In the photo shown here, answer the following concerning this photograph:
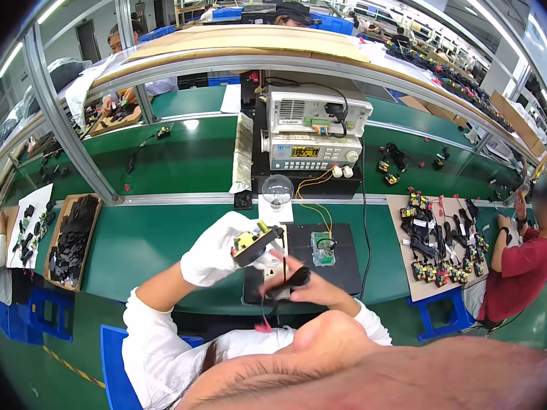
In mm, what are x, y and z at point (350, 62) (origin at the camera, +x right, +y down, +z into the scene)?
(126, -244, 281)

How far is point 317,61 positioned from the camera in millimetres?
295

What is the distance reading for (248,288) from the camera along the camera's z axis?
1.470 feet

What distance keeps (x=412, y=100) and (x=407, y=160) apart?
1194mm

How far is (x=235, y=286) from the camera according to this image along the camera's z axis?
0.45 meters

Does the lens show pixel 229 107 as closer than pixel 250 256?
No

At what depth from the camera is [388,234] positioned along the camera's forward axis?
0.56 m

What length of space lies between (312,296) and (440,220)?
620 mm

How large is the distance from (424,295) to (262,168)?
0.58 metres

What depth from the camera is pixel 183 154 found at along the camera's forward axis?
2.503 ft

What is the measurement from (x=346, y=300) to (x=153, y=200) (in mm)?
583

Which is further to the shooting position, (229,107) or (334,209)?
(229,107)

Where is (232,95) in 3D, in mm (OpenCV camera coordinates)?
(-198, -513, 877)

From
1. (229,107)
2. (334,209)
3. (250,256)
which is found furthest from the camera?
(229,107)

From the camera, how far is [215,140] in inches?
33.90

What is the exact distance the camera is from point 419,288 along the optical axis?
47.0cm

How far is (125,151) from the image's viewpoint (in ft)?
2.23

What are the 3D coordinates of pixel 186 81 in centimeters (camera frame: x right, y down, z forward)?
(-130.8, -183.6, 254.4)

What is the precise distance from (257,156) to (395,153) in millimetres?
623

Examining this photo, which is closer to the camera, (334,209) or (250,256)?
(250,256)

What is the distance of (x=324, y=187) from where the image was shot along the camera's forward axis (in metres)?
0.60

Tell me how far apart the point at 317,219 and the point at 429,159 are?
2.428 feet

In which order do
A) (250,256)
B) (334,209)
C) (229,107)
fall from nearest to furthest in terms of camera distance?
(250,256) → (334,209) → (229,107)
